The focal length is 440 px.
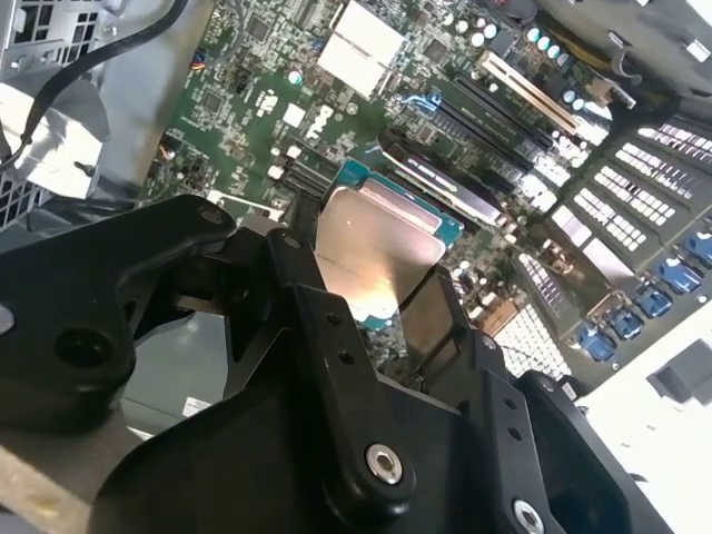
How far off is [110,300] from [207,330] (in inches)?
12.80

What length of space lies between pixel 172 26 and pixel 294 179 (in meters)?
0.131

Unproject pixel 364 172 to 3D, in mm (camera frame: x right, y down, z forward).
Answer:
(3, -28, 132)

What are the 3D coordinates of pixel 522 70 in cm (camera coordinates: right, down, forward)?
(11.4, -13.4, 29.9)

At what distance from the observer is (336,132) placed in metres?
0.323

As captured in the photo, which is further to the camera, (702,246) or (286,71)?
(286,71)

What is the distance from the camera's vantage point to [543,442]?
0.101 m

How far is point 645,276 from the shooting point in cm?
26.0

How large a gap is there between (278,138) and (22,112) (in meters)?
0.152

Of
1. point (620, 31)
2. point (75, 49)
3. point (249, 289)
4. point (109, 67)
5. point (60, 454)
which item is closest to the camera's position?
point (60, 454)

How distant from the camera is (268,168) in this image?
0.336 m

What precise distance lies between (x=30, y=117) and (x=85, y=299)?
0.735 ft

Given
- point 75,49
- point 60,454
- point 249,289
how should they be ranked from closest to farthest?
point 60,454 < point 249,289 < point 75,49

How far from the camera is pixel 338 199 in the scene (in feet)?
0.436

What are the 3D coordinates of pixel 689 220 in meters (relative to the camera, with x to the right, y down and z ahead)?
(0.187, -0.025, 0.244)

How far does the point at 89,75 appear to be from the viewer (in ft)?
1.019

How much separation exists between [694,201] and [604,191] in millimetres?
70

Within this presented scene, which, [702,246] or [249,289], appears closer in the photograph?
[249,289]

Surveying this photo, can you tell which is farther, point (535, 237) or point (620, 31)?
point (535, 237)

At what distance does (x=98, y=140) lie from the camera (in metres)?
0.242

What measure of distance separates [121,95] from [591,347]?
1.208 feet

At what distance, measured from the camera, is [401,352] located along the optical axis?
435 mm

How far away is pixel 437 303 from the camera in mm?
139
